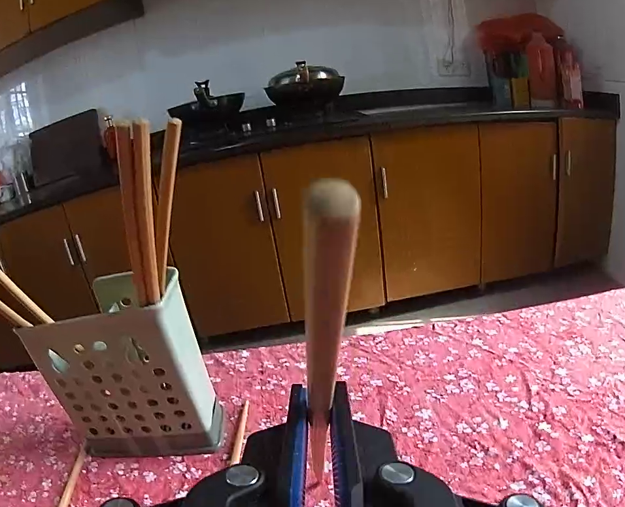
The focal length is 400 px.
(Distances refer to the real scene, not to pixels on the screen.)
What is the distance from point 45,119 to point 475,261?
2156mm

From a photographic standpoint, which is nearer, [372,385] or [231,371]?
[372,385]

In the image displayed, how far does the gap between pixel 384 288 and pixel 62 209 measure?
1.274 m

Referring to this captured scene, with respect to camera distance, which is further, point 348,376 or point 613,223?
point 613,223

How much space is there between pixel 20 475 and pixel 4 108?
216.9cm

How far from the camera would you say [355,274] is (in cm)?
151.4

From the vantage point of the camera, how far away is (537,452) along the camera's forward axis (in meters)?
0.240

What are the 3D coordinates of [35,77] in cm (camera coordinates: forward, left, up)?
(157.6, 141.5, 95.1)

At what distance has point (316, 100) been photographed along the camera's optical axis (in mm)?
1481

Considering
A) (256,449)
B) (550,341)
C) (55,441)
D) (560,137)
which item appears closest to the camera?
(256,449)

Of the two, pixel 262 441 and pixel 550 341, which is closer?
pixel 262 441

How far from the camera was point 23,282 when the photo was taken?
1.364 meters

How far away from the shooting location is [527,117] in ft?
4.376

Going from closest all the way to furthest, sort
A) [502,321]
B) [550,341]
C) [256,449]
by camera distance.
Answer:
1. [256,449]
2. [550,341]
3. [502,321]

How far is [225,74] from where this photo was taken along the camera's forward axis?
5.616 ft

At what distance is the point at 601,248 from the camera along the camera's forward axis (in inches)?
62.14

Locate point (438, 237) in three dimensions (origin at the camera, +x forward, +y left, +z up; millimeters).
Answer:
(1487, -477, 67)

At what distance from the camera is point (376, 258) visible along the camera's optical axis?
1.498 m

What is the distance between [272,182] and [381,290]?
1.944ft

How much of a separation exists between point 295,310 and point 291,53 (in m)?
1.161

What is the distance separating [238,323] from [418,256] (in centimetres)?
73.9

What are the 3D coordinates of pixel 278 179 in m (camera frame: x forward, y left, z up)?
(1.352, 0.116, 0.252)

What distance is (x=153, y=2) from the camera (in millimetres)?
1543
